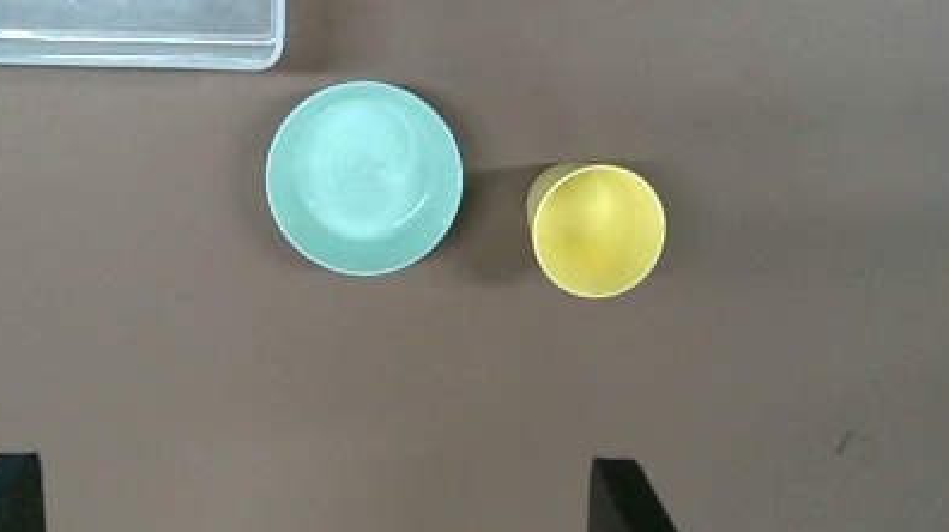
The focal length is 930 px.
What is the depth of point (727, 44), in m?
0.60
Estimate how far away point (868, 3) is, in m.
0.59
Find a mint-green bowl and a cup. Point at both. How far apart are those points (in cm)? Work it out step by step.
Mint-green bowl: at (363, 166), depth ≈ 61.2 cm
Cup: at (593, 214), depth ≈ 57.9 cm
Offset across the image ≈ 14.7 cm
Depth offset = 61.2 − 57.9 = 3.3 cm
Distance = √(offset across the image² + depth offset²) = √(14.7² + 3.3²) = 15.1 cm
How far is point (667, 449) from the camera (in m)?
0.64
